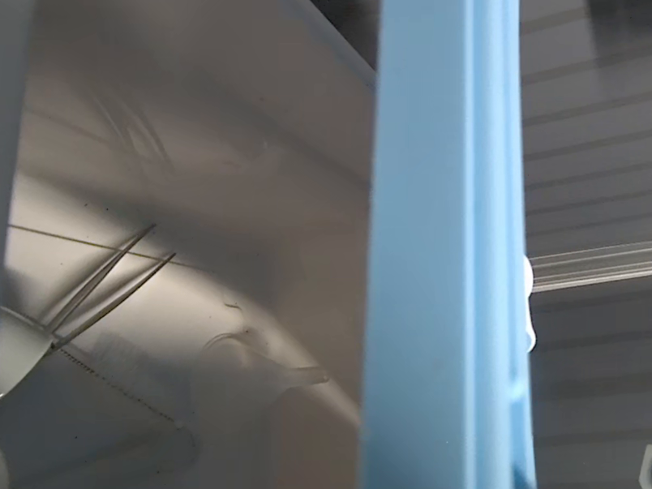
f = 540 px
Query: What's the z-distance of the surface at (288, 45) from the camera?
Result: 228 millimeters
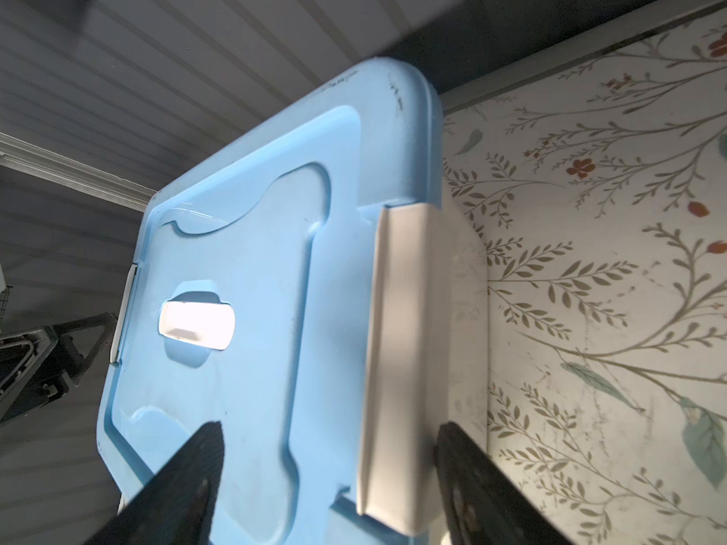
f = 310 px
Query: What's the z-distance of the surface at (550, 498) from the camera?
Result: 218 millimeters
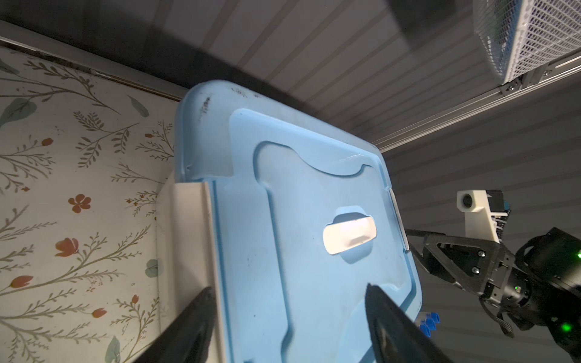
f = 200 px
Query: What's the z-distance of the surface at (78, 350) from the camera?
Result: 178 millimeters
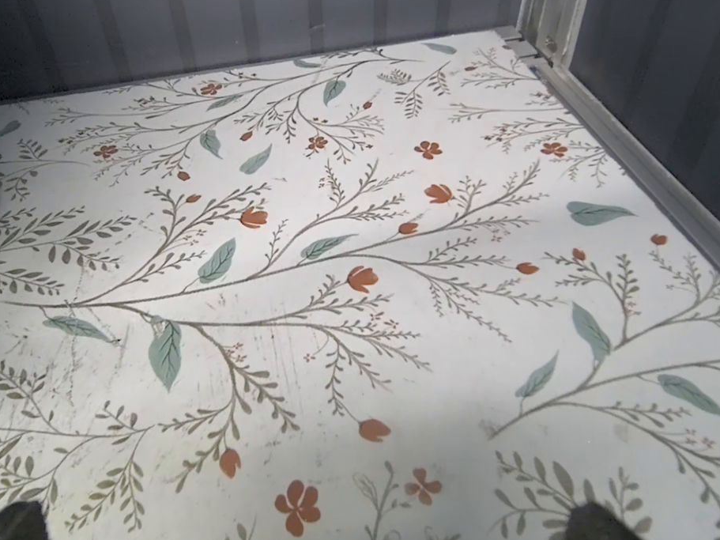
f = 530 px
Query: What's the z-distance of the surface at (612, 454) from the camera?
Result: 213 millimeters
